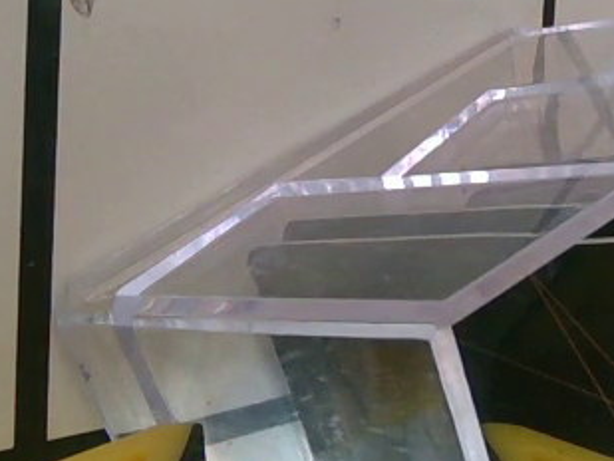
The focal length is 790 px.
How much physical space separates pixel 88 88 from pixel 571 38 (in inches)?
3.58

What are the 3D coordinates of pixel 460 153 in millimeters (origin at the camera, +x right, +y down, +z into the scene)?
(23, -12, 117)

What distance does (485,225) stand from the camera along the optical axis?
3.63 inches

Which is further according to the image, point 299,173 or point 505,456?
point 299,173

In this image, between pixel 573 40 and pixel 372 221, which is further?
pixel 573 40

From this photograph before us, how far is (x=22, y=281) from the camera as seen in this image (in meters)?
0.092

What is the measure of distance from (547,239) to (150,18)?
0.180 ft

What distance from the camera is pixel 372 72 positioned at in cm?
12.2

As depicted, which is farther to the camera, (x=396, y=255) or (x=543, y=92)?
(x=543, y=92)

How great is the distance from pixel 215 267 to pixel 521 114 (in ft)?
0.182

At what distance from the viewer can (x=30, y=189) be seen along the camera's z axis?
91 millimetres

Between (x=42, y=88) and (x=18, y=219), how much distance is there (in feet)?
0.050

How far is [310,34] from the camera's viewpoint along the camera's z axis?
114 millimetres

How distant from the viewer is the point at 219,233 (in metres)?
0.108

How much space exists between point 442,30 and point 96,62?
0.063 m

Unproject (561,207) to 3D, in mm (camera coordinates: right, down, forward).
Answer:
(29, -3, 89)

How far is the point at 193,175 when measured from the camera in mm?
105

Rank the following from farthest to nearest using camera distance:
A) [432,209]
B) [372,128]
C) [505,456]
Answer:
1. [372,128]
2. [432,209]
3. [505,456]

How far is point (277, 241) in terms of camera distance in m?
0.104

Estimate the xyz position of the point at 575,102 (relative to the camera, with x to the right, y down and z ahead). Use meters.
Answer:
(0.042, -0.020, 0.121)

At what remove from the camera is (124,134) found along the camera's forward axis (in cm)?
9.8

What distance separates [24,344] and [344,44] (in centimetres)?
6.2

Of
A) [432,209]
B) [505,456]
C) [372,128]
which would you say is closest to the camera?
[505,456]
